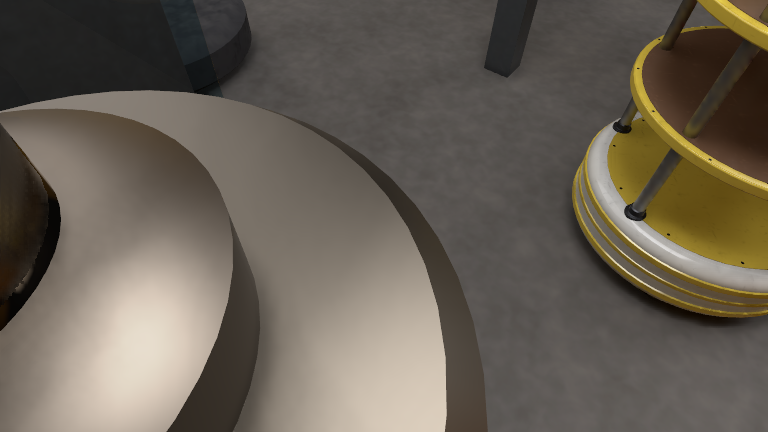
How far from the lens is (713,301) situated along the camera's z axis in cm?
104.0

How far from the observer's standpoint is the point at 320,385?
19.2 cm

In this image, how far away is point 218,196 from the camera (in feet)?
0.615

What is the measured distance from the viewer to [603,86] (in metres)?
1.706

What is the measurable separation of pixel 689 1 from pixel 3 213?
47.91 inches

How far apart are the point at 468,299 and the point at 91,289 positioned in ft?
3.554

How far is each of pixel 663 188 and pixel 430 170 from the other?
61.7cm

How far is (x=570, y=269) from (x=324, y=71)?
1.105 metres

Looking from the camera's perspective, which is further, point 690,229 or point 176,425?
point 690,229

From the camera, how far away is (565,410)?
1006 mm

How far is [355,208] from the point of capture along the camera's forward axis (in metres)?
0.250

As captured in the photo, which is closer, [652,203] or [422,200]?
[652,203]

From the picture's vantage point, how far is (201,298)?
0.156 m

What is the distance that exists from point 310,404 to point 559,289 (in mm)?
1112

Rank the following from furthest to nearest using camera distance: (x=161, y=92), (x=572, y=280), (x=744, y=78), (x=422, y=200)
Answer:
(x=422, y=200) → (x=572, y=280) → (x=744, y=78) → (x=161, y=92)

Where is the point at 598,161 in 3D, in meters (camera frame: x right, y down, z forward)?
(0.544, -0.138, 1.192)

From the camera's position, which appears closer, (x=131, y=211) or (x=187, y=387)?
(x=187, y=387)

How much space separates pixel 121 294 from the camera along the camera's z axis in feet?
0.477

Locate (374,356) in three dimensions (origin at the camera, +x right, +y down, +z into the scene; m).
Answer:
(-0.004, 0.060, 0.200)

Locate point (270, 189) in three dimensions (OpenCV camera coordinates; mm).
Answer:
(-62, -15, 257)

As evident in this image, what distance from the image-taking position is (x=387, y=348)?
0.202 m

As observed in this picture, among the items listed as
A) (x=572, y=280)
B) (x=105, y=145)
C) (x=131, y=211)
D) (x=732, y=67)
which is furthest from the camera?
(x=572, y=280)

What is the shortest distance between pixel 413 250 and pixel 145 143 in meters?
0.130
